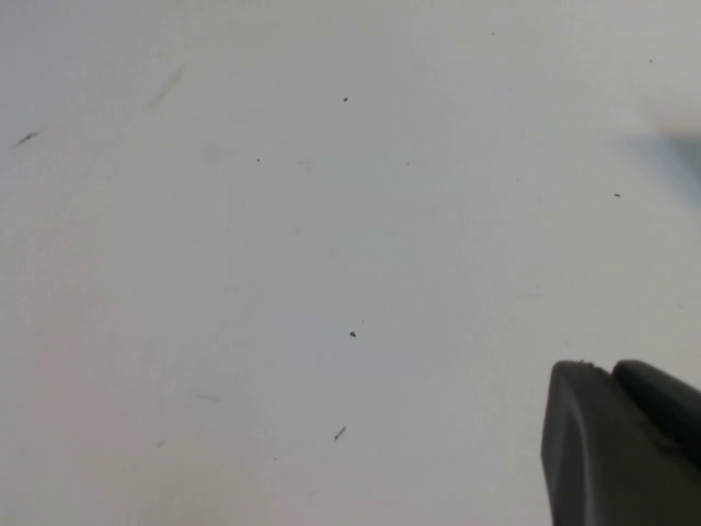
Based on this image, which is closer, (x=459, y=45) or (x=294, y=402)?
(x=294, y=402)

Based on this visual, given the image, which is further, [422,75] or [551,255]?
[422,75]

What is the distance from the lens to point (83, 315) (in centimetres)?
34.0

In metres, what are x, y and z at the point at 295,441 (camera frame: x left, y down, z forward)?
(0.022, 0.071, 0.279)

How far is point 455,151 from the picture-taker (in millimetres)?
396

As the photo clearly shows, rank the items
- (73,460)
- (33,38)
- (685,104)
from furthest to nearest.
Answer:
1. (33,38)
2. (685,104)
3. (73,460)

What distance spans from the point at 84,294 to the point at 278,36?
10.23 inches

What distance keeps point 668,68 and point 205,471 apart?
37.8 centimetres

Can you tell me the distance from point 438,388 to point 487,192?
132 millimetres

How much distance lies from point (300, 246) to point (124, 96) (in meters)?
0.203

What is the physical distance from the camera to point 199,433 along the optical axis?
0.287 meters

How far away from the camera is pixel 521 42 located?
0.470 meters

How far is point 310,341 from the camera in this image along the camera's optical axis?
31.5 centimetres

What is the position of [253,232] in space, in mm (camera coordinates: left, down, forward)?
(52, -22, 367)

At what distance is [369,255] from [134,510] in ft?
0.538

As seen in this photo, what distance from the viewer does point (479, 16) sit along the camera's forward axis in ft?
1.636

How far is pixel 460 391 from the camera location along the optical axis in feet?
0.942

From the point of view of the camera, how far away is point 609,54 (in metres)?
0.450

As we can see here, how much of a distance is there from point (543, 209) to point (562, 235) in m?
0.020

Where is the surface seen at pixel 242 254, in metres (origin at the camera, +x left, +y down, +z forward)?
(0.056, -0.009, 0.357)

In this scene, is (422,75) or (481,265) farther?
(422,75)

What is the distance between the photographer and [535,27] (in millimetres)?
481

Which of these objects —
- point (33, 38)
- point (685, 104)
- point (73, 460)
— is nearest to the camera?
point (73, 460)
